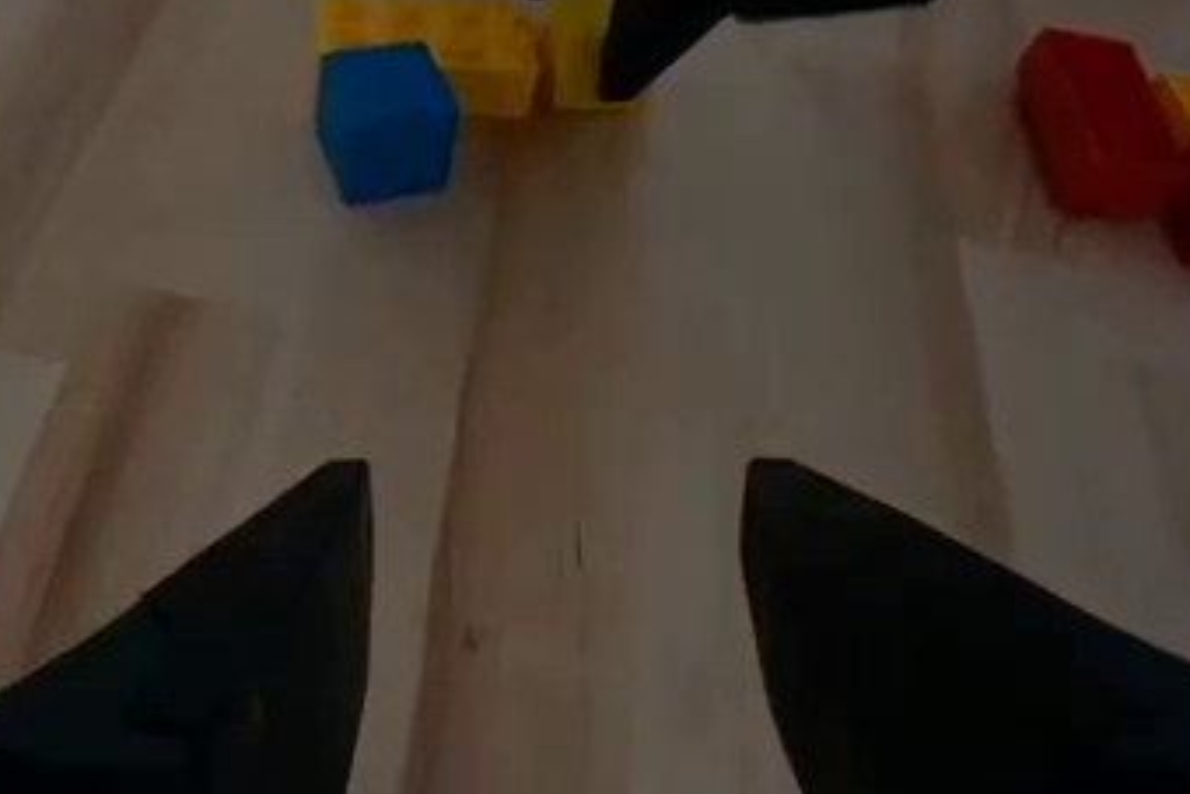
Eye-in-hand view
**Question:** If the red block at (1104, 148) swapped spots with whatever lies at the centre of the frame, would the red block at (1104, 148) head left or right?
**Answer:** left

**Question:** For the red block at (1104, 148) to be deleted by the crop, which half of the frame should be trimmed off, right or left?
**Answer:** right

